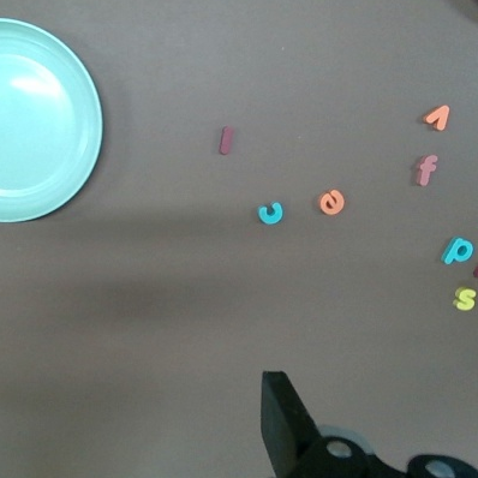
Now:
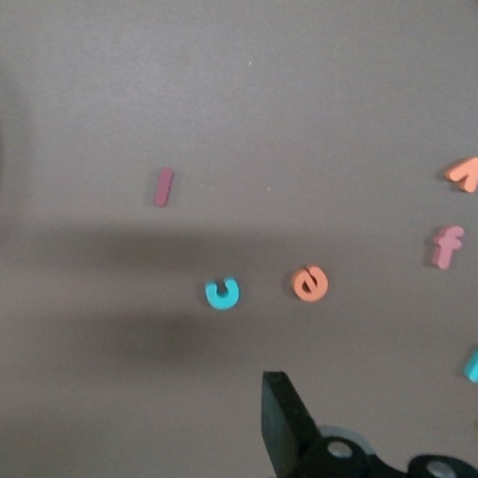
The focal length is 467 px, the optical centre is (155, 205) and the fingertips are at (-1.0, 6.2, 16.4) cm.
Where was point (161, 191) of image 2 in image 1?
[225, 143]
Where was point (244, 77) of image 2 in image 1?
[278, 58]
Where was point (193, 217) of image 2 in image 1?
[248, 160]
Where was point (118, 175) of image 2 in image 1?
[193, 134]
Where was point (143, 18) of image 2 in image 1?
[205, 20]
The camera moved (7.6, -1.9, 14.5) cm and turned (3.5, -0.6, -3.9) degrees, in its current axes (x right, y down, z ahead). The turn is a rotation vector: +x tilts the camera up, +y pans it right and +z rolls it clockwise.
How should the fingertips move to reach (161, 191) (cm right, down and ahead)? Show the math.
Same point in image 1: (225, 143)
Lens distortion: small
With the camera's turn undone = (225, 143) rotated by (-3.5, 0.6, 3.9) degrees = (233, 177)
Parallax in x = 233 - 161 = 72 px
Pixels from centre = 233 - 155 = 78 px
Depth = (focal length * move right - pixels from centre * move ahead) / parallax = (467 * 7.6 - 78 * 14.5) / 72 = (3549.2 - 1131) / 72 = 2418.2 / 72 = 33.6 cm
Right of the camera = (x - centre x) * depth / focal length = (161 - 155) * 33.6 / 467 = 0.4 cm
Down from the camera = (y - centre y) * depth / focal length = (191 - 205) * 33.6 / 467 = -1.0 cm
From the fingertips = (right, down, depth) - fingertips = (0.4, -1.0, 33.6) - (-1.0, 6.2, 16.4) = (1.4, -7.2, 17.2) cm
Between the fingers? no
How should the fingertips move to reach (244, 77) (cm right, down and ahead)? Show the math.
Same point in image 1: (278, 58)
Lens distortion: small
With the camera's turn undone = (278, 58) rotated by (-3.5, 0.6, 3.9) degrees = (290, 97)
Parallax in x = 290 - 244 = 46 px
Pixels from centre = 290 - 155 = 135 px
Depth = (focal length * move right - pixels from centre * move ahead) / parallax = (467 * 7.6 - 135 * 14.5) / 46 = (3549.2 - 1957.5) / 46 = 1591.7 / 46 = 34.6 cm
Right of the camera = (x - centre x) * depth / focal length = (244 - 155) * 34.6 / 467 = 6.6 cm
Down from the camera = (y - centre y) * depth / focal length = (77 - 205) * 34.6 / 467 = -9.5 cm
From the fingertips = (right, down, depth) - fingertips = (6.6, -9.5, 34.6) - (-1.0, 6.2, 16.4) = (7.6, -15.7, 18.2) cm
Between the fingers? no
